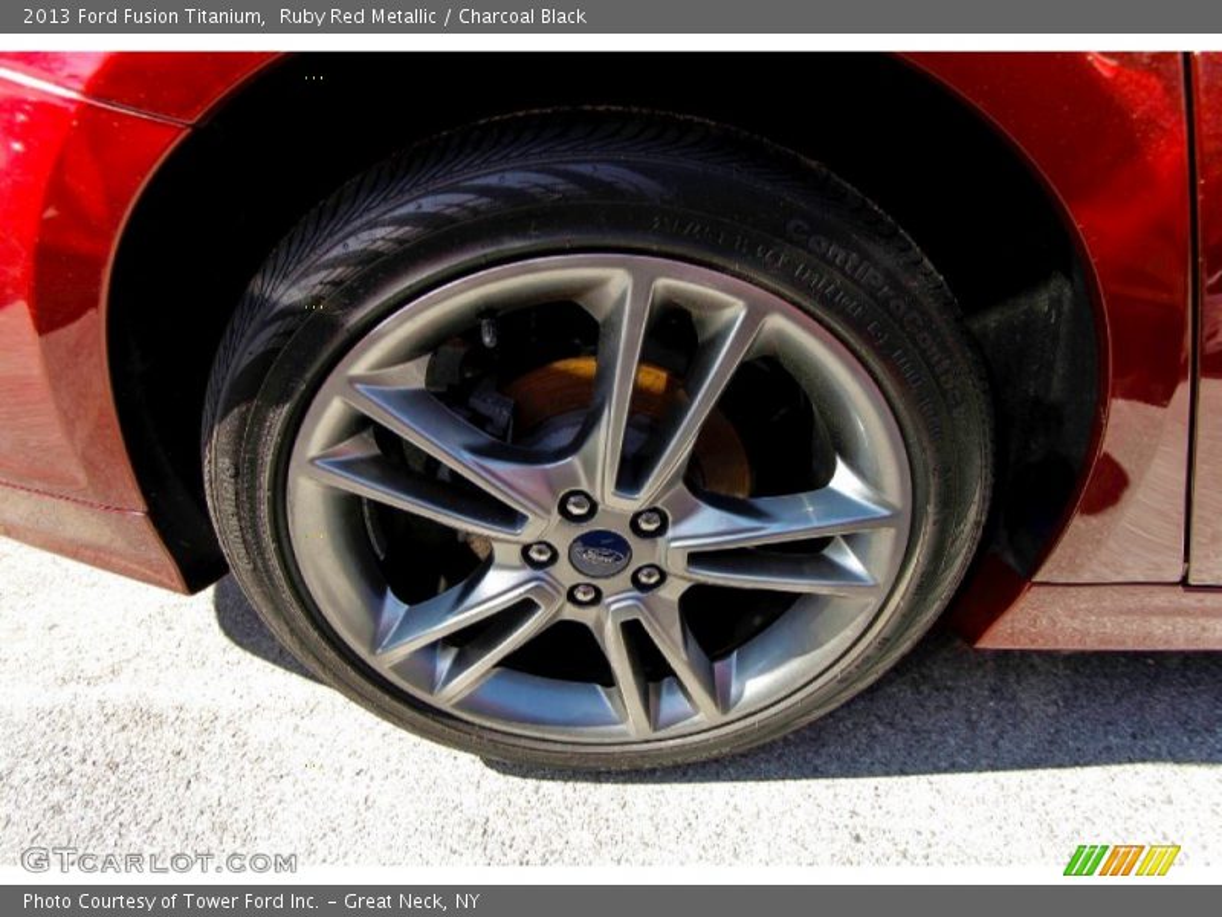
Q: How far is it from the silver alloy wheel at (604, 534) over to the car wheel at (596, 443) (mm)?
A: 90 mm
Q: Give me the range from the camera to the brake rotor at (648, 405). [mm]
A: 1167 mm
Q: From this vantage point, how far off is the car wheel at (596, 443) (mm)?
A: 1099 mm
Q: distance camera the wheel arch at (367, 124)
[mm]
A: 1133 mm
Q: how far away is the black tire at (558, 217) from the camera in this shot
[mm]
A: 1031 mm
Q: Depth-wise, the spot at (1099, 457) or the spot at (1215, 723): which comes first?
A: the spot at (1099, 457)
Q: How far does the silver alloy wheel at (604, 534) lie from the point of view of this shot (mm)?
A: 1142 mm
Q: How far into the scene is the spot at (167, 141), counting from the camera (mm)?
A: 1015 mm
